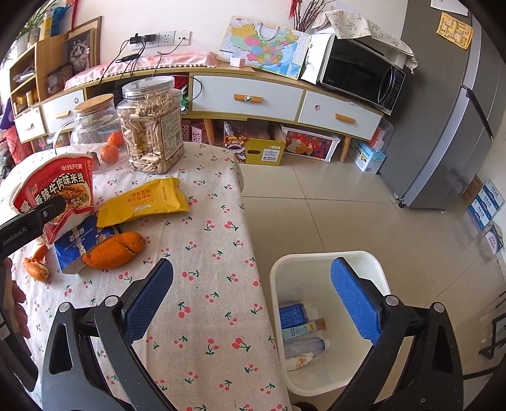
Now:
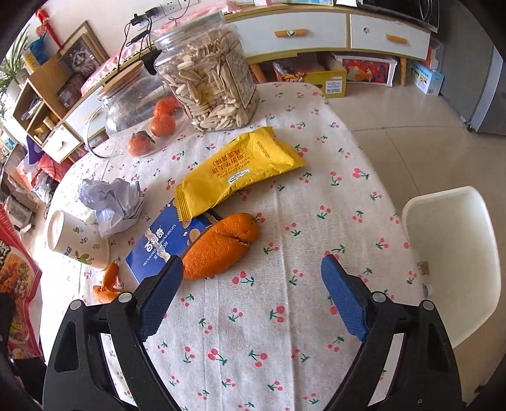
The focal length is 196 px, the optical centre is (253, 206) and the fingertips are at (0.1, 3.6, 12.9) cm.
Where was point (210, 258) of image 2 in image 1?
[107, 255]
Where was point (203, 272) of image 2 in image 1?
[100, 263]
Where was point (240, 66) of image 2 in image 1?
[172, 127]
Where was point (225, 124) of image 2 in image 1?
[149, 168]
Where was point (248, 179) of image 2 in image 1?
[146, 211]
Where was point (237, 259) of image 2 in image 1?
[124, 262]
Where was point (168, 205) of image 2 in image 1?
[93, 214]
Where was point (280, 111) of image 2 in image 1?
[192, 168]
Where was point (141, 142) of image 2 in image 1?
[91, 161]
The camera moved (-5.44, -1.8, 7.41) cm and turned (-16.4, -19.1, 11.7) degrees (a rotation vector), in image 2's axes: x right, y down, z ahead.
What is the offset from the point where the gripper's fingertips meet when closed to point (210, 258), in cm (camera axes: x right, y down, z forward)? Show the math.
Same point in image 1: (107, 255)
Lens distortion: too large to triangulate
Depth ~ 14.9 cm
Right of the camera ~ -3.4 cm
Down from the camera ~ 4.2 cm
Offset = (right, down, depth) - fingertips = (-3.4, 4.2, 14.9) - (0.1, 3.6, 12.9) = (-3.5, 0.6, 2.0) cm
Between the fingers? no
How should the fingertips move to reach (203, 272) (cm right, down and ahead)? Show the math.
Same point in image 1: (100, 263)
Lens distortion: too large to triangulate
Depth ~ 14.9 cm
Right of the camera ~ -4.1 cm
Down from the camera ~ 5.4 cm
Offset = (right, down, depth) - fingertips = (-4.1, 5.4, 14.9) - (0.1, 3.6, 12.9) = (-4.2, 1.8, 2.0) cm
Between the fingers? no
